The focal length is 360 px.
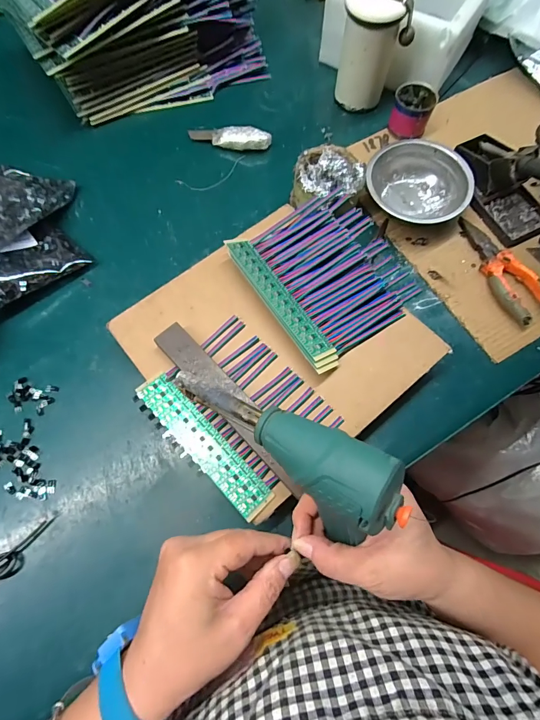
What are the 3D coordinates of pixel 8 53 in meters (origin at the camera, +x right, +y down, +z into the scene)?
(-0.439, -0.515, 0.602)

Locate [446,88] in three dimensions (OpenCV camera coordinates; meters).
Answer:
(0.284, -0.436, 0.576)

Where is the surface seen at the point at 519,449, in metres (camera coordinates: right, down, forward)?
(0.464, 0.166, 0.665)

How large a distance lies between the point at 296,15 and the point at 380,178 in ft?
1.164

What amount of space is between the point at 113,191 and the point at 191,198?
0.113 metres

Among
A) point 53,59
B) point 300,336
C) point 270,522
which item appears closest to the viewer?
point 270,522

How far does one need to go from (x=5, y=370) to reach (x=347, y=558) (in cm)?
40.1

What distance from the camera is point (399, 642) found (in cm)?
24.5

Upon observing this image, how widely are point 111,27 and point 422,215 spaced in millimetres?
472

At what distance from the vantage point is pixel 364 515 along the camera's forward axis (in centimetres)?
18.5

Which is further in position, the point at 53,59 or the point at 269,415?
the point at 53,59

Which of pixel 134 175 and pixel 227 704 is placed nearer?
pixel 227 704

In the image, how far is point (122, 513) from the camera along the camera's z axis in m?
0.352

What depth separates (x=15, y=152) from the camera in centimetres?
53.7

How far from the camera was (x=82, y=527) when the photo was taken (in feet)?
1.139

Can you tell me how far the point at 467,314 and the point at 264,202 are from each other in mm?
298

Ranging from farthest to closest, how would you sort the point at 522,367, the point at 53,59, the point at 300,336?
the point at 53,59 > the point at 522,367 > the point at 300,336

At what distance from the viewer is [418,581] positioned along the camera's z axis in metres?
0.237

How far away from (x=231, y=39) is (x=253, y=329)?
510 millimetres

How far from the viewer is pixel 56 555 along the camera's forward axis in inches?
13.27

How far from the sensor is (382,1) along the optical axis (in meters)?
0.438

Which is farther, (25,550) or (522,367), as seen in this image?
(522,367)

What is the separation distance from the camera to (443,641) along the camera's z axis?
0.795 feet
